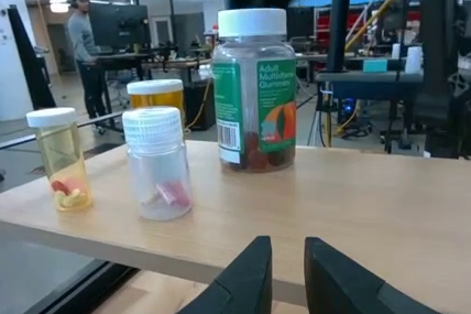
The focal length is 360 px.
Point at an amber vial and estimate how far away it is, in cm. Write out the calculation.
Location: (59, 159)
Edges: (49, 109), (69, 209)
Span in pixels = √((69 - 49)² + (209 - 109)²) = 102 px
Actual span ≈ 6.3 cm
Depth = focal length · actual span / span in pixels = 360 · 6.3 / 102 = 22.2 cm
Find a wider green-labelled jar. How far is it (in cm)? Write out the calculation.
Location: (253, 101)
Edges: (215, 89), (295, 89)
Span in pixels = 295 - 215 = 80 px
Actual span ≈ 5.9 cm
Depth = focal length · actual span / span in pixels = 360 · 5.9 / 80 = 26.6 cm
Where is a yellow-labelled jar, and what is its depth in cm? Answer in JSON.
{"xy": [156, 97], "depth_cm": 28.3}
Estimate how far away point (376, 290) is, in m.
0.071
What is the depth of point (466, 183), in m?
0.241
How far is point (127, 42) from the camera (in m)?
3.637
